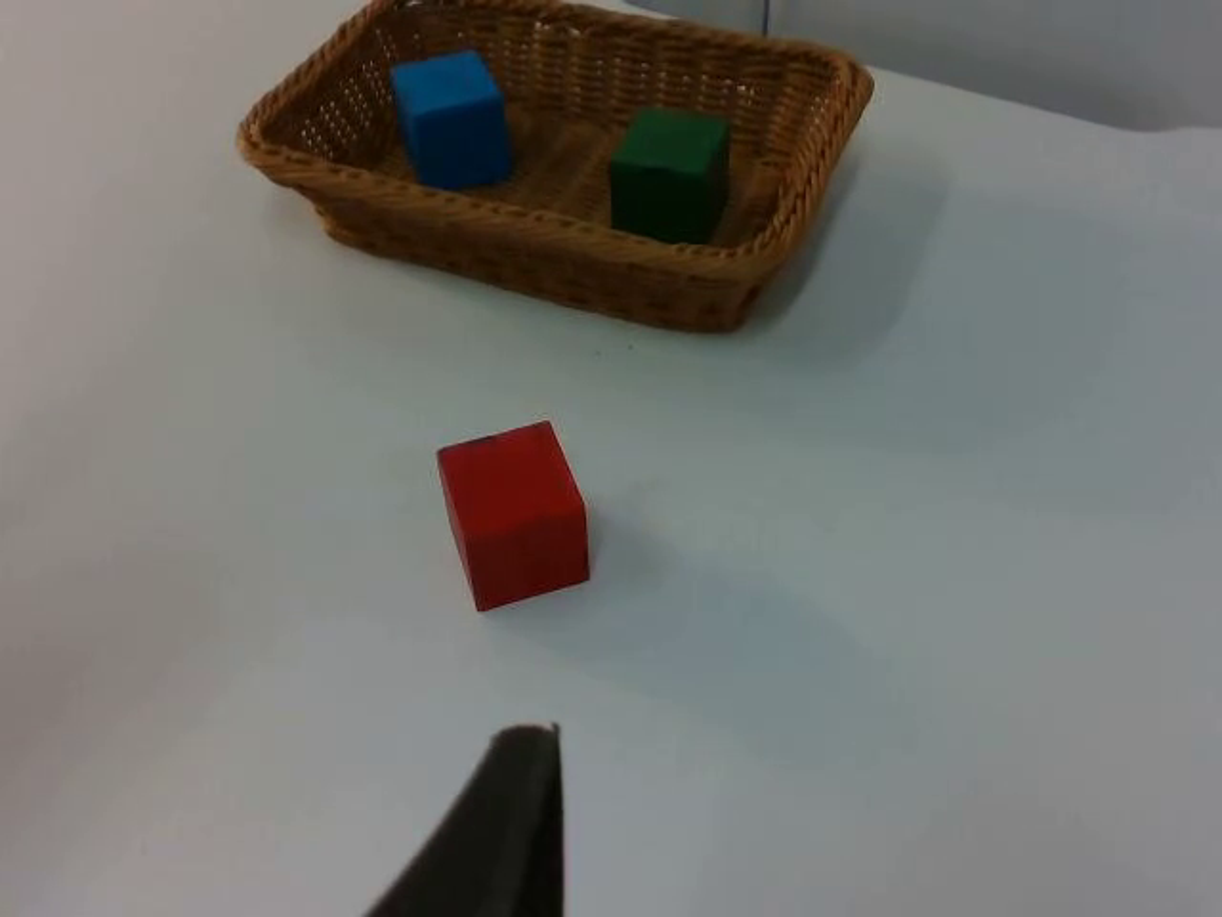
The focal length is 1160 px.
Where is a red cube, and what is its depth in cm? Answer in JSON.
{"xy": [512, 512], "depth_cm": 44.0}
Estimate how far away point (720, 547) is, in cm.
49.0
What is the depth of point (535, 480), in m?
0.45
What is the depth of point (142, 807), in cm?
41.9
